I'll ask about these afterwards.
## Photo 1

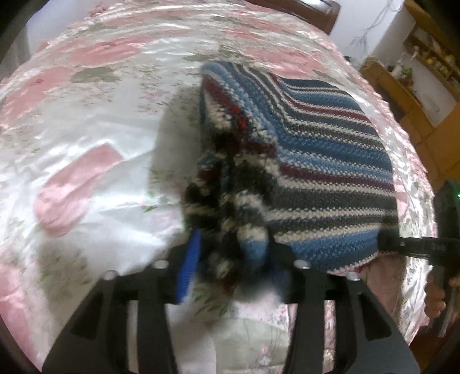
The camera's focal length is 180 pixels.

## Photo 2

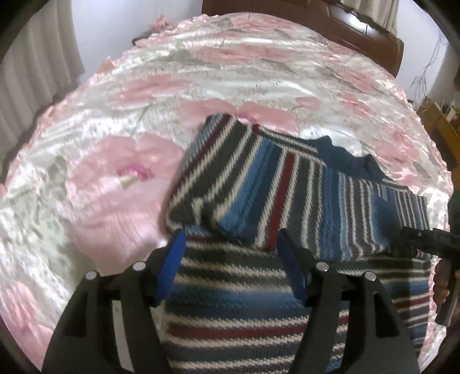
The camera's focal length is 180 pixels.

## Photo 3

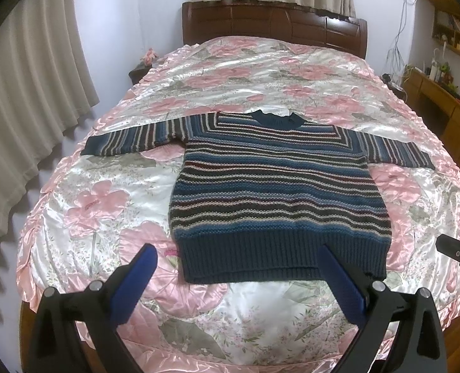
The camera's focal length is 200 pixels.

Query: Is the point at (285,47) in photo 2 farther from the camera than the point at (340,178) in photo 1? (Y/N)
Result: Y
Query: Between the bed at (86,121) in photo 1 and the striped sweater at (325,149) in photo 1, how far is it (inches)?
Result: about 10.2 inches
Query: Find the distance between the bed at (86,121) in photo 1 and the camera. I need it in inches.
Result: about 5.6 inches
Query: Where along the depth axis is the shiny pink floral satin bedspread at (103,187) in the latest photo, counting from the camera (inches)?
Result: about 16.3 inches
